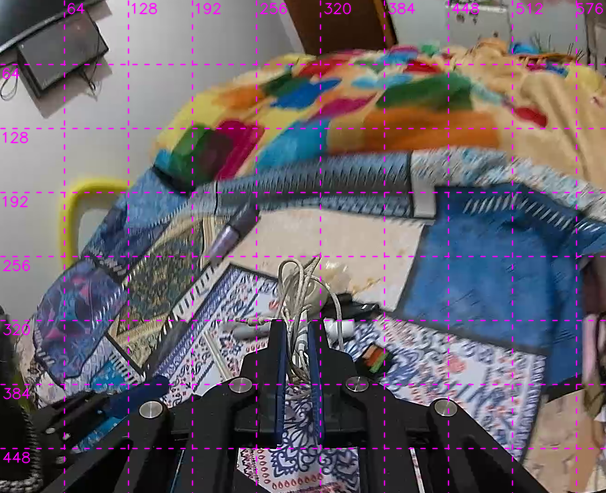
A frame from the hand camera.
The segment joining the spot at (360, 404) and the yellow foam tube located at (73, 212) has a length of 1.275 m.
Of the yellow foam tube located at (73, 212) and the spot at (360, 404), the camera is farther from the yellow foam tube located at (73, 212).
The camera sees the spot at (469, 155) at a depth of 0.272 m.
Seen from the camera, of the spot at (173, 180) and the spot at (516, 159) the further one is the spot at (173, 180).
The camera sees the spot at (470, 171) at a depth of 0.271 m.
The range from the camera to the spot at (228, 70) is 1.619 m.
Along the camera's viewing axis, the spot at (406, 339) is 0.198 m out.
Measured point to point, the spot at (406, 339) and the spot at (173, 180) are 0.681 m apart.
